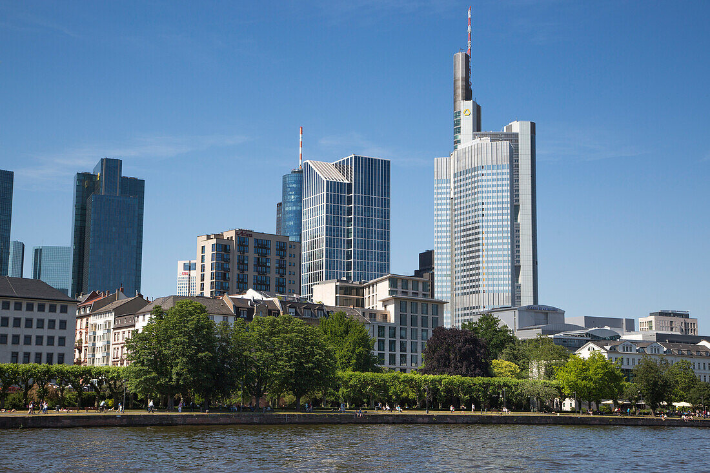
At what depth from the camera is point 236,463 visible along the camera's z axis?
63.4 metres

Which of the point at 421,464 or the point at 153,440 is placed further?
the point at 153,440

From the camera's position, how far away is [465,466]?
65750 mm

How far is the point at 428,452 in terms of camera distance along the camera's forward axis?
7644cm

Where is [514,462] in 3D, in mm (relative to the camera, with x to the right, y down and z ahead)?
(13993, 19844, 69500)

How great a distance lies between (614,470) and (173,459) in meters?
36.9

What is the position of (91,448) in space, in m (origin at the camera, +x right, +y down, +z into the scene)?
(-23.45, 18.93, 70.75)

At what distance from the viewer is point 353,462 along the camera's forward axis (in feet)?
219

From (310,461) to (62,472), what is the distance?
19831mm

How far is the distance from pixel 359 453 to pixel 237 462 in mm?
13386

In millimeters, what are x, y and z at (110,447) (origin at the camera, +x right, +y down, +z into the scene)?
(-22285, 19202, 72188)

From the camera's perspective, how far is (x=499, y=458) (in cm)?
7244

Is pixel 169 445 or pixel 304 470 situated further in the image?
pixel 169 445

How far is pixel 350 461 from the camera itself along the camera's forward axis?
66.9 metres

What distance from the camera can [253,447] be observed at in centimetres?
7538

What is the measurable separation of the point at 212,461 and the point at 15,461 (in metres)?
15.0

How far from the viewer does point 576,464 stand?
228 feet

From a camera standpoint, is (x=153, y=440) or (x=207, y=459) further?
(x=153, y=440)

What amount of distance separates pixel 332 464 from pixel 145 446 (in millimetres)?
19190

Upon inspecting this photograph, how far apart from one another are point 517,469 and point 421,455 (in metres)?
11.2

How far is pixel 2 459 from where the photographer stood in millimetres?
61406
